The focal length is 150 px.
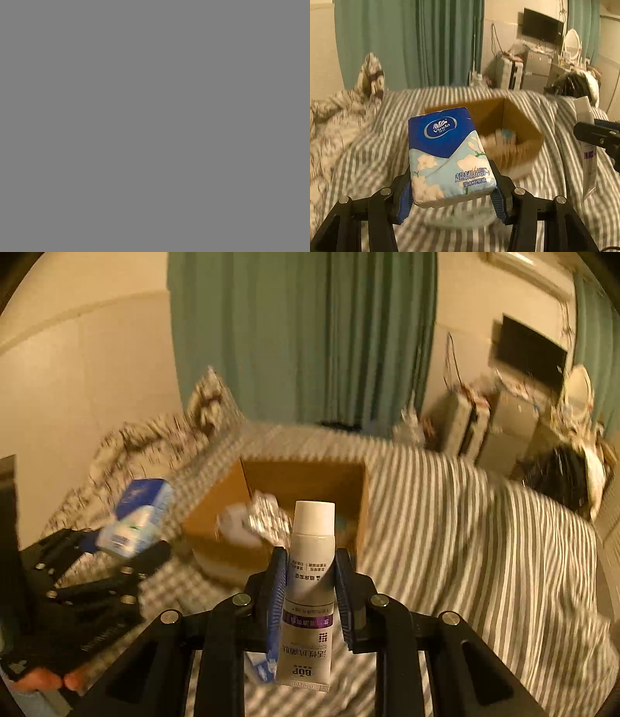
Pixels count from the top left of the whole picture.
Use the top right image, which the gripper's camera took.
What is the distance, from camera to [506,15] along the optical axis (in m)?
1.632

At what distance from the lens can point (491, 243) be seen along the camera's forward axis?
0.584ft

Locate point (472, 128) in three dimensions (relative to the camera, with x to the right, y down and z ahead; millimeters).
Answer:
(6, 2, 110)

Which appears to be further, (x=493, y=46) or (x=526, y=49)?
(x=493, y=46)

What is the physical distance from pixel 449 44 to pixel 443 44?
78mm

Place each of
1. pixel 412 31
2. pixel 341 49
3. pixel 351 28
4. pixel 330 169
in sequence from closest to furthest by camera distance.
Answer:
pixel 330 169 → pixel 341 49 → pixel 351 28 → pixel 412 31

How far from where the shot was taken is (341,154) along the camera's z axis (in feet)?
0.902

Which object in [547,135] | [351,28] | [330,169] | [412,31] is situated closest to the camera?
[330,169]

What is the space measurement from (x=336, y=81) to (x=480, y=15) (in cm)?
199.3

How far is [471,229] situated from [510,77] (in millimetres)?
1817

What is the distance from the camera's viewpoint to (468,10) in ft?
5.379

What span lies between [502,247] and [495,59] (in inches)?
87.80

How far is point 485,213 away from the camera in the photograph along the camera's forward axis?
0.229 metres

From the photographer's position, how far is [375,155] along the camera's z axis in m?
0.302

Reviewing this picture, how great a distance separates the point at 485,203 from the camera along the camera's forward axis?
0.260 m

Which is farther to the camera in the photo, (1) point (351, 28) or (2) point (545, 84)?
(2) point (545, 84)

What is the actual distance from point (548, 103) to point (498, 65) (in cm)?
154.0

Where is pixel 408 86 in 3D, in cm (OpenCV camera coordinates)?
(-66.3, -46.9, 163.7)

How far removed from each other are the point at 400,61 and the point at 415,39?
0.751 meters

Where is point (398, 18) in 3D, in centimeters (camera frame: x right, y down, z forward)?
(-61.2, -102.9, 103.4)

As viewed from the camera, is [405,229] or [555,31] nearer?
[405,229]

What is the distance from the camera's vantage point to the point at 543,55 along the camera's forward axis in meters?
1.605

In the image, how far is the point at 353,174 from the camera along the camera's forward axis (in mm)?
257
